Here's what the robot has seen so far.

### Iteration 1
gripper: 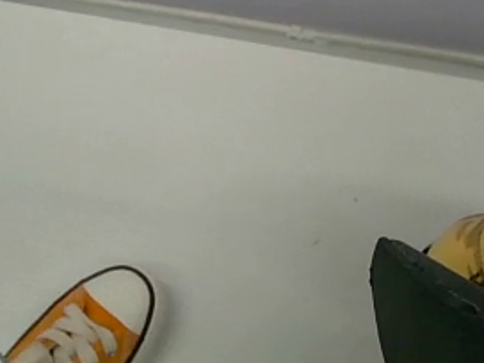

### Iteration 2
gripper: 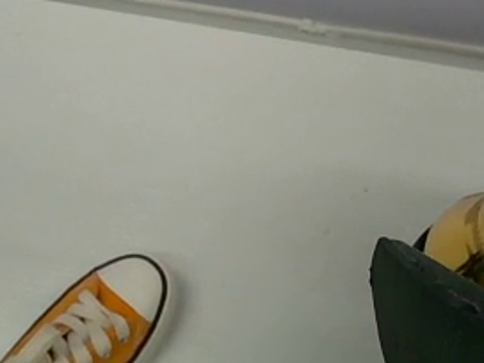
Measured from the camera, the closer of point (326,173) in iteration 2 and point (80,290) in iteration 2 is point (80,290) in iteration 2.
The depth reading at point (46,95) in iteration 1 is 656 mm.
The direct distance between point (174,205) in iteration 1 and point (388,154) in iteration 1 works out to 193 mm.
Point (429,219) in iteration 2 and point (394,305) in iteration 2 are 480 mm apart.
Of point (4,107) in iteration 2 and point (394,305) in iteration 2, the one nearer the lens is point (394,305) in iteration 2.
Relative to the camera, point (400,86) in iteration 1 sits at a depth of 660 mm.
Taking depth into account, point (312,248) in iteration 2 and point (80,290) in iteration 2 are 192 mm apart.
